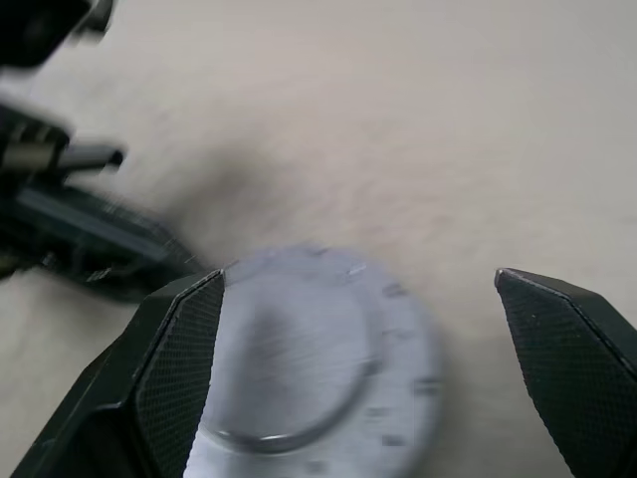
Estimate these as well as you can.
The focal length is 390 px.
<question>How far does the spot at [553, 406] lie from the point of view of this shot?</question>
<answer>7.4 centimetres from the camera.</answer>
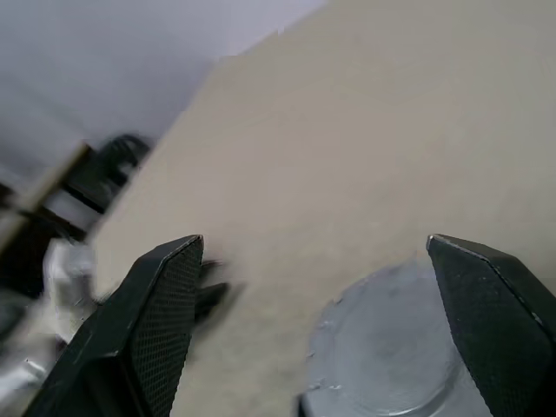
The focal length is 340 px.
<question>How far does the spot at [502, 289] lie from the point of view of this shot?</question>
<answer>6.7 centimetres from the camera.</answer>
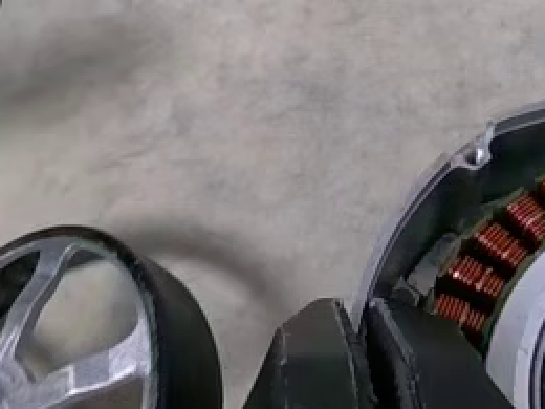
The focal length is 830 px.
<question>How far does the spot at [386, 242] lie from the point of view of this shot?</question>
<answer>12.9 centimetres from the camera.</answer>
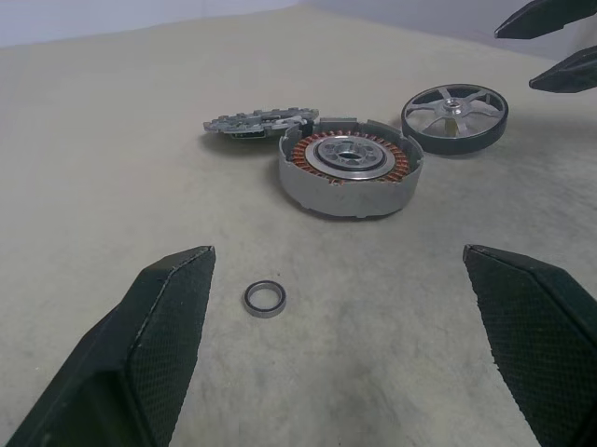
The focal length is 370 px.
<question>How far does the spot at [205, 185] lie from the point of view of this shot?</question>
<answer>21.1 centimetres from the camera.</answer>
